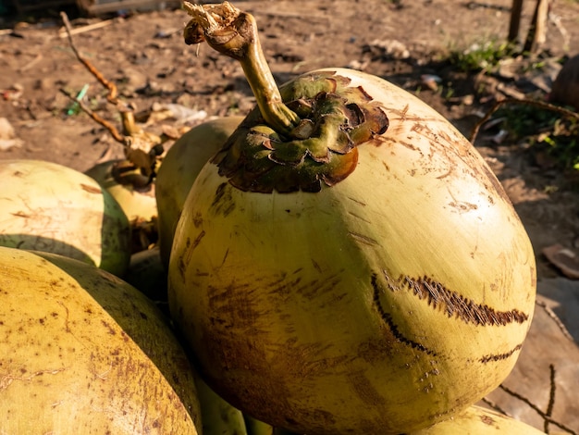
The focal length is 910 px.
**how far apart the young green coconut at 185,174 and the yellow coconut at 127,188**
Approx. 7 in

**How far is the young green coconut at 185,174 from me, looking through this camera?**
Approx. 28 in

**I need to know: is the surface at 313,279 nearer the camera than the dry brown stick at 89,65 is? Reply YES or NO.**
YES

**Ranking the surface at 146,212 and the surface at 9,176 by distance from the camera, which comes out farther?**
The surface at 146,212

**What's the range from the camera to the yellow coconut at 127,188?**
Approx. 34 in

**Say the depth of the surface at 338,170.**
Approx. 21 in

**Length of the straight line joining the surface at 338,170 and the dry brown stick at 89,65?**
Approx. 14 in

